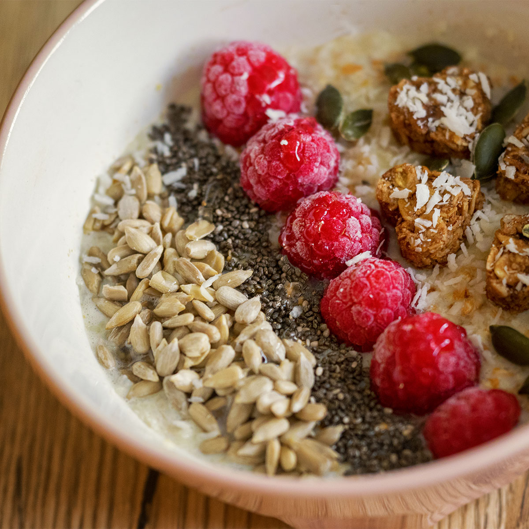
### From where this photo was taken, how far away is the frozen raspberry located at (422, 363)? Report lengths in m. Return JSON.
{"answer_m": 0.153}

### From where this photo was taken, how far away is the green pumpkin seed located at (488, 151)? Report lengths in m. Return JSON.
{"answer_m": 0.176}

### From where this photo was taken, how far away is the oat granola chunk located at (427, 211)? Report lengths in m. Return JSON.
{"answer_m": 0.166}

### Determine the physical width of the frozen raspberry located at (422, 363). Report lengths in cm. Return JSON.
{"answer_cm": 2.0}

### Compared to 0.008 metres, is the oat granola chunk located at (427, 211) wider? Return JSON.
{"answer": true}

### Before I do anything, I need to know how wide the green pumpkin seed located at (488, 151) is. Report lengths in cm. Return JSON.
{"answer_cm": 0.6}

